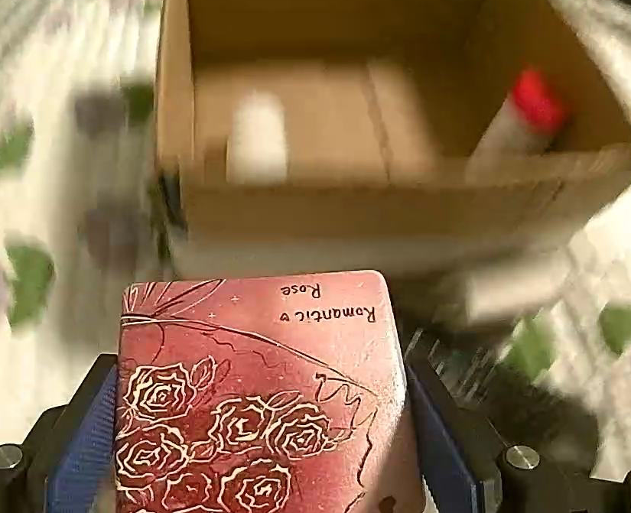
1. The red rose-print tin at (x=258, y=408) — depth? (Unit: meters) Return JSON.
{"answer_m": 0.100}
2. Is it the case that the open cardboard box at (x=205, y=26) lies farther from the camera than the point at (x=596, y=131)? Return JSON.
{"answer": true}
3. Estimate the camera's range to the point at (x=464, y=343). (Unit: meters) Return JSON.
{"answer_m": 0.221}
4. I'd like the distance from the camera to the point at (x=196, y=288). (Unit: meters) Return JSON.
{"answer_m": 0.114}
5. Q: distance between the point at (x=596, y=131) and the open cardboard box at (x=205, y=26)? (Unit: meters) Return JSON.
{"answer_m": 0.250}
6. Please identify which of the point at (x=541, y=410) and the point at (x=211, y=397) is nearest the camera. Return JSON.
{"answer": "point at (x=211, y=397)"}
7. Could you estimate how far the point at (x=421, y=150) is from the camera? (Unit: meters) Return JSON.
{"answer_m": 0.294}
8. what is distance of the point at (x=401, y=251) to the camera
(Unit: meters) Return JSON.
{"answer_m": 0.189}
